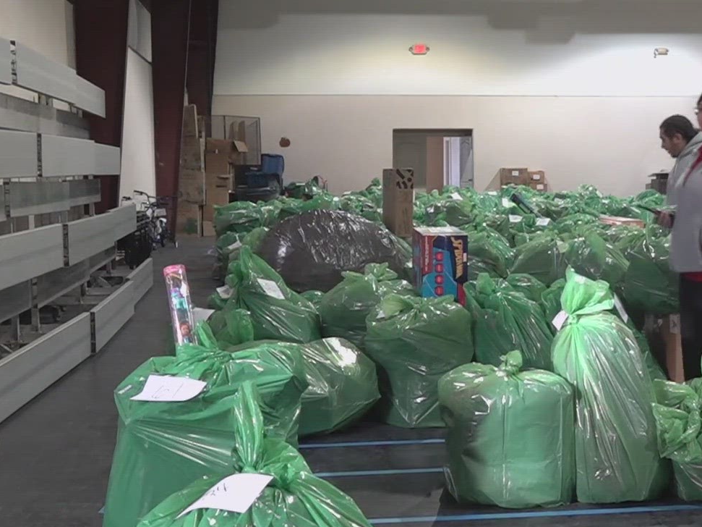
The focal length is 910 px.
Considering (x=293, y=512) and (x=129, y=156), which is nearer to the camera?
(x=293, y=512)

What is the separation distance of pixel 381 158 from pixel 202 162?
4.24 m

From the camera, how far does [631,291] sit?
402cm

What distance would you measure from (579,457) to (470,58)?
13.7 m

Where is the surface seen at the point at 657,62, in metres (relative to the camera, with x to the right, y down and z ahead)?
(5.38, -3.53, 15.57)

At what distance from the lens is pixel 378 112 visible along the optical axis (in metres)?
15.5

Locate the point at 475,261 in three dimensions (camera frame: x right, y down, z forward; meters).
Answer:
(0.69, -0.01, 4.99)

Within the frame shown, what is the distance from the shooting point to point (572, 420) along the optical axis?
101 inches

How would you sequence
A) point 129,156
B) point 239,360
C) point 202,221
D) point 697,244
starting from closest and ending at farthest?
point 239,360 < point 697,244 < point 129,156 < point 202,221

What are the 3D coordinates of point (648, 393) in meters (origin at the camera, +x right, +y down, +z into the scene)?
(0.86, 0.37, 2.55)

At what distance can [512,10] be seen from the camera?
15480mm

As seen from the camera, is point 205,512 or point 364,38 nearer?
point 205,512

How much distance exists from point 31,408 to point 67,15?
4681mm

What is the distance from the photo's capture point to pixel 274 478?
58.3 inches

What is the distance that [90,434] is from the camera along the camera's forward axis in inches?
137

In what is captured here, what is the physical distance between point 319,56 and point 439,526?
13.7 metres

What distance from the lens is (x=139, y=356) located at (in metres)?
4.88

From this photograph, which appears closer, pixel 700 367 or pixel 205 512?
pixel 205 512

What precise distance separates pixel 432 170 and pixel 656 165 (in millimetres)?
3998

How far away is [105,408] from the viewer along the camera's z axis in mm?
3853

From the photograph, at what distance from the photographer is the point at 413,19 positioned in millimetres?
15453

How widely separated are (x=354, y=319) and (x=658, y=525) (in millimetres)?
1771

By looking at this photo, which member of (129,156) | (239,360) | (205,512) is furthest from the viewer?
(129,156)
